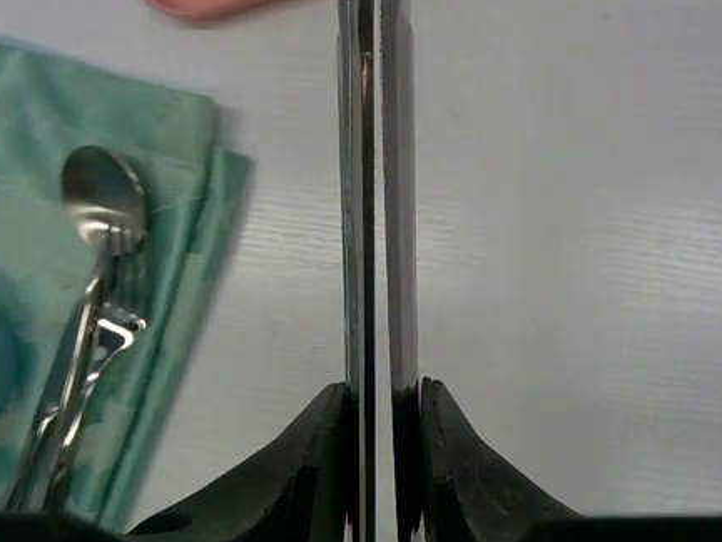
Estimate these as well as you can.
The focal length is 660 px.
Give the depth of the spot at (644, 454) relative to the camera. The depth is 255 millimetres.
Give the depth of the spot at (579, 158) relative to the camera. The depth is 269 millimetres.
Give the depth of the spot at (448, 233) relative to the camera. The depth is 282 millimetres.
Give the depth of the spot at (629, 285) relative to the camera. The depth is 261 millimetres.
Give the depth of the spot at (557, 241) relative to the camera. The depth is 270 millimetres.
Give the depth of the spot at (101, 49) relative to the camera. The depth is 334 millimetres.
